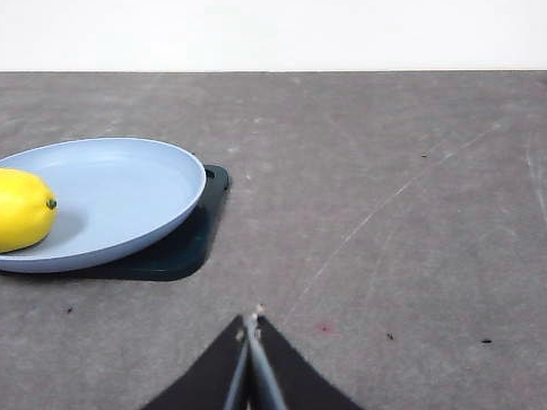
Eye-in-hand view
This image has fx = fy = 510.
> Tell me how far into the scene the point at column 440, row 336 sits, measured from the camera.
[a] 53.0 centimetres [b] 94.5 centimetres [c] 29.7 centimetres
[c] 29.7 centimetres
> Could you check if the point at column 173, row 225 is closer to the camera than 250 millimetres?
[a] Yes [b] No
[b] No
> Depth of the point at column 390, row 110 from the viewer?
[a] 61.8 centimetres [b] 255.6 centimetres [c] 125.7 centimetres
[a] 61.8 centimetres
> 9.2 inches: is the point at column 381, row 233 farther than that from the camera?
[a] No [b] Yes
[b] Yes
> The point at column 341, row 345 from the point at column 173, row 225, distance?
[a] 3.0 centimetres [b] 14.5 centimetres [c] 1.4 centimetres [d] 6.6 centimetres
[b] 14.5 centimetres
